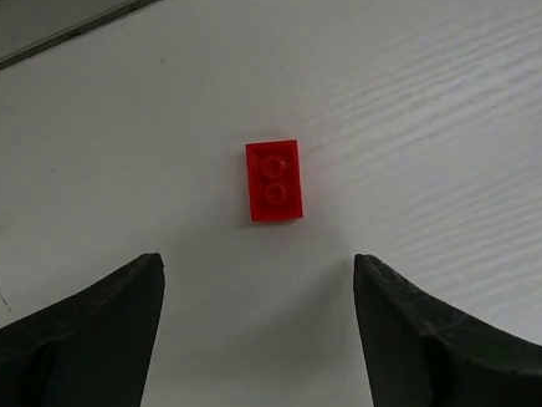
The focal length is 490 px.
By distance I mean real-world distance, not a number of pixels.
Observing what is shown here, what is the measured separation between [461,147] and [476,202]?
0.059ft

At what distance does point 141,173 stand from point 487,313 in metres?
0.12

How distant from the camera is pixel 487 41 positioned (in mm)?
153

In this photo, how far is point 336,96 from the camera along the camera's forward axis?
15.6 cm

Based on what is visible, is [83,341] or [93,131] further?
[93,131]

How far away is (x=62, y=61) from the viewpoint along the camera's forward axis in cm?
16.0

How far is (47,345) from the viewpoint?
3.14 inches

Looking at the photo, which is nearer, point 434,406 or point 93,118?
point 434,406

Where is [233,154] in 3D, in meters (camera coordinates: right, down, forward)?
(-0.012, -0.016, 0.158)

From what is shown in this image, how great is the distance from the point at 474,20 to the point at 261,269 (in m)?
0.10

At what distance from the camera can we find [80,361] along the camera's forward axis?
9.0 centimetres

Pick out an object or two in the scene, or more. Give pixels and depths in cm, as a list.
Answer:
- white table (494,93): 15.3 cm

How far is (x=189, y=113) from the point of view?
158 mm

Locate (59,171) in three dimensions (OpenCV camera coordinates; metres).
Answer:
(-0.070, -0.011, 0.161)

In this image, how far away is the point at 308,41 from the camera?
0.16 metres

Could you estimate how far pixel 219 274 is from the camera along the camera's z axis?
159 mm

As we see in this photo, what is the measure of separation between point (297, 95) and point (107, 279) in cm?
8.1
